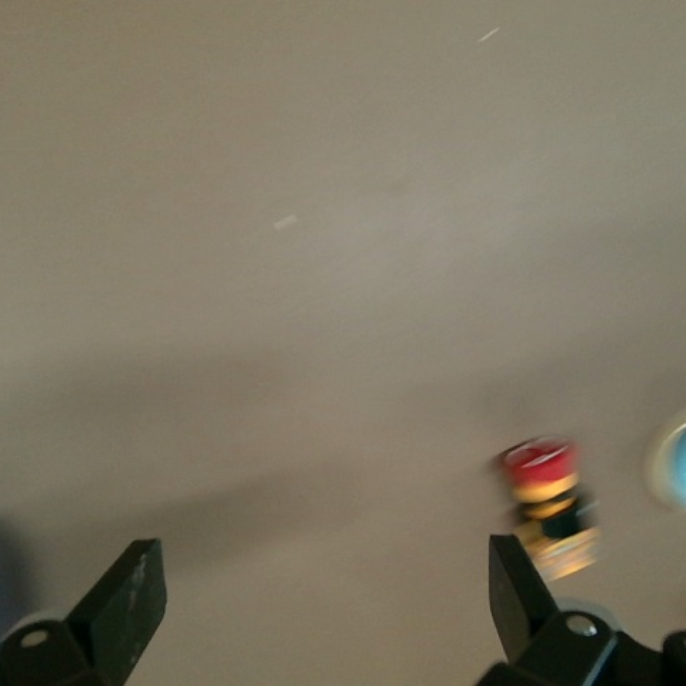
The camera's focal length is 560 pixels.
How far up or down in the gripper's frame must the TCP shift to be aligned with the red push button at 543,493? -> It's 5 cm down.
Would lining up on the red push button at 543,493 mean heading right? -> Yes.
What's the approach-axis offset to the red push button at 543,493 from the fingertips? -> 16 cm from the fingertips.
